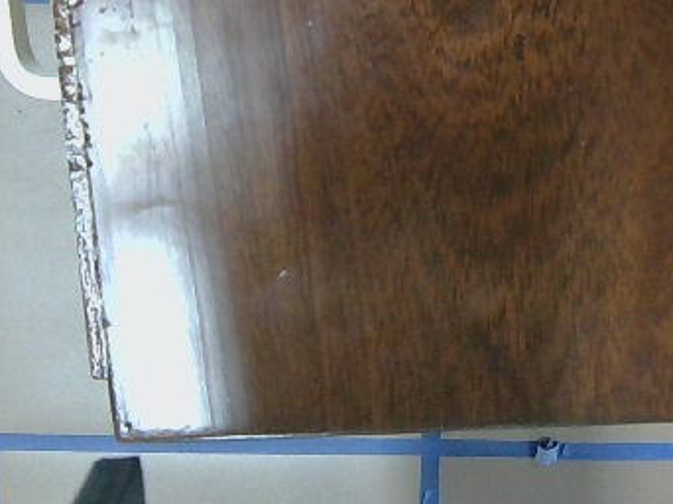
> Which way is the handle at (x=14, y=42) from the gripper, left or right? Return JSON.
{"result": "left"}
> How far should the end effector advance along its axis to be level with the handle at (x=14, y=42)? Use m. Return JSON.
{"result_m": 0.139}
